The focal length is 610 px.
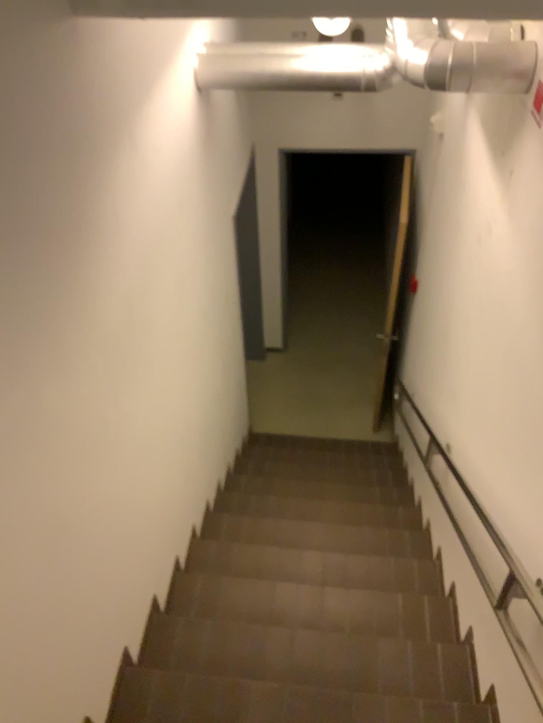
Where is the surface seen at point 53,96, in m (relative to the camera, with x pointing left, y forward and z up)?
(0.47, 1.33, 0.56)

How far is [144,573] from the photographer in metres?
2.18

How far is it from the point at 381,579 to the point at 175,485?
1.02 metres

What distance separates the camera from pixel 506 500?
1829mm

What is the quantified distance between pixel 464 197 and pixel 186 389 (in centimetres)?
151

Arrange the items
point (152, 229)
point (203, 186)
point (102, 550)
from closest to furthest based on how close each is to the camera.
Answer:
point (102, 550), point (152, 229), point (203, 186)

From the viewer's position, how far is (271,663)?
2.10 metres

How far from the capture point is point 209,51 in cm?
273

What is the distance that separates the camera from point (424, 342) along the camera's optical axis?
3.80 metres

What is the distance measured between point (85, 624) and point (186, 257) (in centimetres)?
147

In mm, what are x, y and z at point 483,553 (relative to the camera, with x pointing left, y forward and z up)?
(-694, 1982, -651)

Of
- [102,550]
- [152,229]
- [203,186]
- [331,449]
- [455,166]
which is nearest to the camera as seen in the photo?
[102,550]

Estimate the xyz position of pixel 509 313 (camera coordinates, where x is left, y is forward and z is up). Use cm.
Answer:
(-78, 198, 13)

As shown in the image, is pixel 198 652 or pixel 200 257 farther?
pixel 200 257

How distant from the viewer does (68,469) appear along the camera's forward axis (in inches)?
58.8

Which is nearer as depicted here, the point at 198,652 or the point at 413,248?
the point at 198,652

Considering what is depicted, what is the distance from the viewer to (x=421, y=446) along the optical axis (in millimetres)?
3498

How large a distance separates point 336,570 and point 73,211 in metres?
2.03

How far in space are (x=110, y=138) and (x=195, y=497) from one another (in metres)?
1.85

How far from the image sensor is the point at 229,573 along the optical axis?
272 centimetres

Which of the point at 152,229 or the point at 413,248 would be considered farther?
the point at 413,248

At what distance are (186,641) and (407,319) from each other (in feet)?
9.69

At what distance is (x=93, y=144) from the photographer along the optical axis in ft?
5.11
